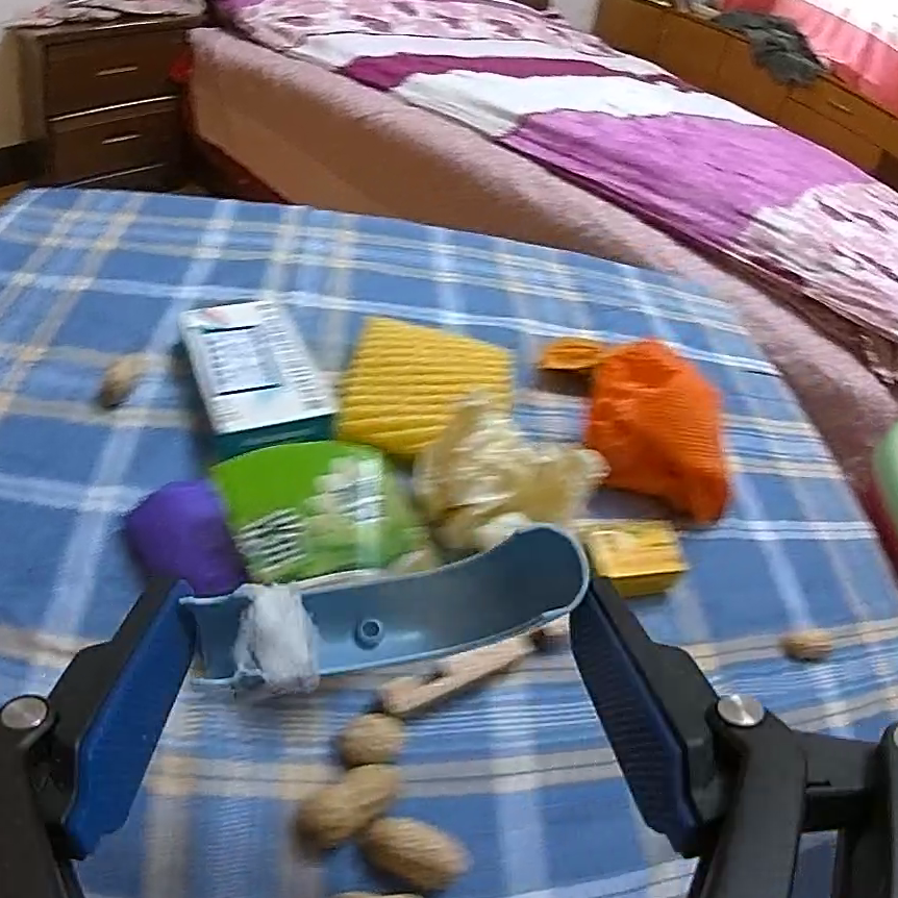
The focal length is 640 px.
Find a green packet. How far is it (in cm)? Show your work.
Pixel: (312, 509)
Opposite edges: (229, 520), (406, 495)
Apparent size = √((406 − 229)² + (520 − 495)²) = 179 px
Actual size ≈ 5.7 cm
Depth = focal length × actual size ÷ apparent size = 640 × 5.7 ÷ 179 = 20.4 cm
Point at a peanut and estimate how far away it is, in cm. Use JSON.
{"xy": [404, 848], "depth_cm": 14.7}
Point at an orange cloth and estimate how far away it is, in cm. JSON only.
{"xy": [653, 425], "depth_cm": 26.2}
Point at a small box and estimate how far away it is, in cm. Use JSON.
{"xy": [259, 382], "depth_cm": 26.8}
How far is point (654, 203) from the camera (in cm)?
83.0
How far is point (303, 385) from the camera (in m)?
0.271
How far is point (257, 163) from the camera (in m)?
1.387
